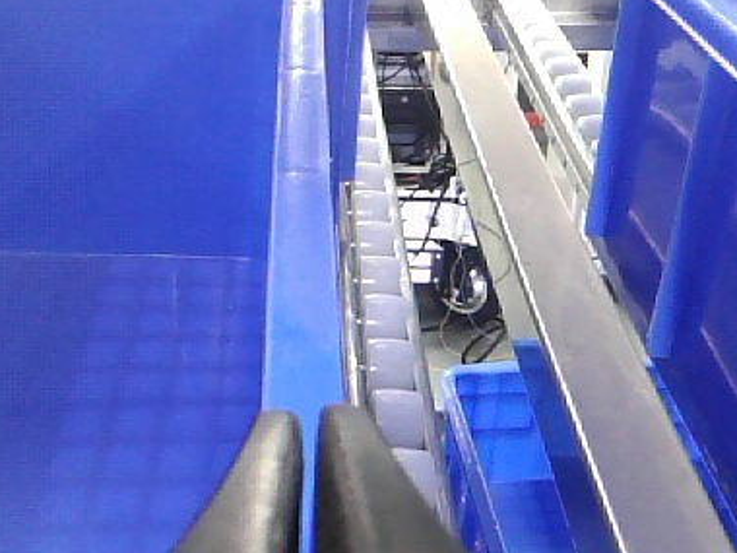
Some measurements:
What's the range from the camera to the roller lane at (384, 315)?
19.1 inches

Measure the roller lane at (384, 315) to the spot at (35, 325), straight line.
6.6 inches

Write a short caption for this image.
Gripper at the edge of a blue bin

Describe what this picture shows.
Two dark gripper fingers are at the rim of a blue plastic bin beside a track of pale rollers, with a metal rail, more blue bins and a tangle of cables and equipment below.

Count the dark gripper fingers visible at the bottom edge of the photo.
There are two dark gripper fingers.

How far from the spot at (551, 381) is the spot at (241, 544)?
12.1 inches

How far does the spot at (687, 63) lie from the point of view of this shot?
15.8 inches

